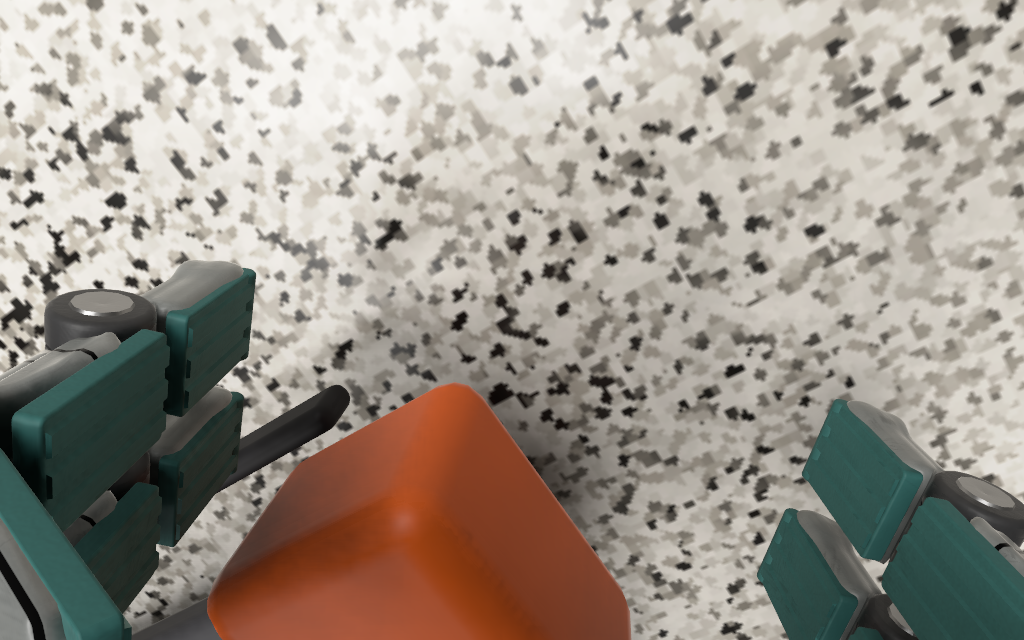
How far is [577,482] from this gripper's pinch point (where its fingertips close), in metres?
0.073

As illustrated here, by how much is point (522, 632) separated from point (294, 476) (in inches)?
2.48

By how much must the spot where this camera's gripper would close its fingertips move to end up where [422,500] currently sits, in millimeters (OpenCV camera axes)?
(-18, 5, -37)

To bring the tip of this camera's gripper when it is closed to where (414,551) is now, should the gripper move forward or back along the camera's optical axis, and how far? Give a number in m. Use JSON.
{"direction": "back", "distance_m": 0.039}

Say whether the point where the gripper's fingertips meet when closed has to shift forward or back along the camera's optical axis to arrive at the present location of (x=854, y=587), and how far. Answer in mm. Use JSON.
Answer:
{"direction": "back", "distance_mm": 18}

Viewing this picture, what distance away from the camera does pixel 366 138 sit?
18.0 centimetres

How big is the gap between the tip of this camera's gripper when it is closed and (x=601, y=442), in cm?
6.5

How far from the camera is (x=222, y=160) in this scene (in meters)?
0.187

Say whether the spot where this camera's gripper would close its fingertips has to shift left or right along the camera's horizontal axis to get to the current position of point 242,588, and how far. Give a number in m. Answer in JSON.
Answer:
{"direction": "left", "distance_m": 0.050}

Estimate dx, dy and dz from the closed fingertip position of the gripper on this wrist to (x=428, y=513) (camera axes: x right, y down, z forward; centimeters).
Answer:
(-1.7, 0.7, -3.8)

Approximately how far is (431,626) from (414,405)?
0.147 ft

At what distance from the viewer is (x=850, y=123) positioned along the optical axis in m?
0.165

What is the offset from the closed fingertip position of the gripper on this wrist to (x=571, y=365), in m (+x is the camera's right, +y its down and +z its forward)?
(0.014, -0.011, 0.050)

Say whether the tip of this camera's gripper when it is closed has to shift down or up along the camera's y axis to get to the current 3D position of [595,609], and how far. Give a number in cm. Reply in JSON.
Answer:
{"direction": "down", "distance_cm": 3.6}

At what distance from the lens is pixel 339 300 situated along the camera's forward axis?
19.9 cm

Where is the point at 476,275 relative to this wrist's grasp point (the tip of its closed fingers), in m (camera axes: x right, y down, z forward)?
(-0.013, -0.037, 0.043)

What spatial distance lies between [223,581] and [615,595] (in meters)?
0.084

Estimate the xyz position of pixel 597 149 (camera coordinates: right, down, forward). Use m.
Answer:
(0.022, -0.043, 0.174)

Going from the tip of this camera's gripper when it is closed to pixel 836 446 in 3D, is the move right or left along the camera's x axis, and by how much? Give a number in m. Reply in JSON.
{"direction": "right", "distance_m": 0.063}

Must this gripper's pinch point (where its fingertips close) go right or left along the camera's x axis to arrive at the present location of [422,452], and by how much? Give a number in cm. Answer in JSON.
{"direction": "left", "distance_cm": 1.9}
